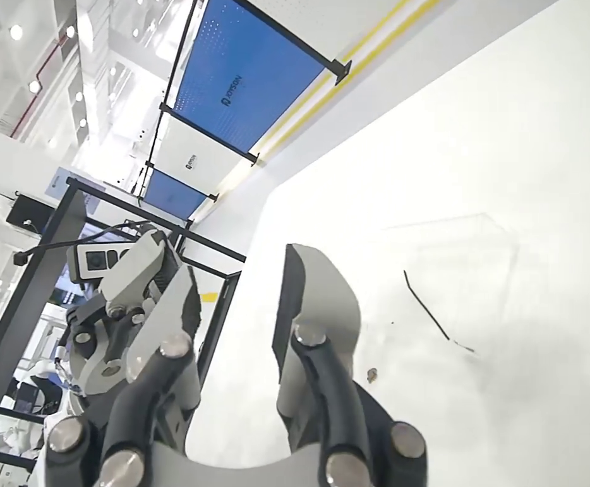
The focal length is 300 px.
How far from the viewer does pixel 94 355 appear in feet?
0.573

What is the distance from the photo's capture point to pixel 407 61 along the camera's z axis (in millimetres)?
1586

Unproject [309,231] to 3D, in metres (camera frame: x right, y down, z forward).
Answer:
(0.020, -0.012, 0.501)

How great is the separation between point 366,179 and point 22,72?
196.38 inches

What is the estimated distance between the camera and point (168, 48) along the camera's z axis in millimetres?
4766

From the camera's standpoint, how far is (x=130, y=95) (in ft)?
15.833

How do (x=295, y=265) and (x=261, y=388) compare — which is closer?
(x=295, y=265)

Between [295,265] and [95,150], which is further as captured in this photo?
[95,150]

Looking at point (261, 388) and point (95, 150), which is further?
point (95, 150)

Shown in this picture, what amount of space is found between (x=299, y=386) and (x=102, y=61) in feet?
19.656

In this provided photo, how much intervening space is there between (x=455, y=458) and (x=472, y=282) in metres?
0.124

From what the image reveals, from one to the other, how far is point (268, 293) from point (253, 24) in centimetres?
191.9

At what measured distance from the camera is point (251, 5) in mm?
1738

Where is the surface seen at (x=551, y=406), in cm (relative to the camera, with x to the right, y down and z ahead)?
(14.7, 9.3, 18.4)

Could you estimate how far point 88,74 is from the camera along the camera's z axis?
4332mm

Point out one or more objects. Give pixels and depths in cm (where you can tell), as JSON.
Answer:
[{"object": "loose black strand", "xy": [426, 309]}, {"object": "small brown scrap", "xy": [371, 374], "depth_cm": 29.6}, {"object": "faint clear rectangular sheet", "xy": [458, 248]}]

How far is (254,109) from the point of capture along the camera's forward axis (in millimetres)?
2360

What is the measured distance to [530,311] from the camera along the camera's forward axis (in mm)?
216
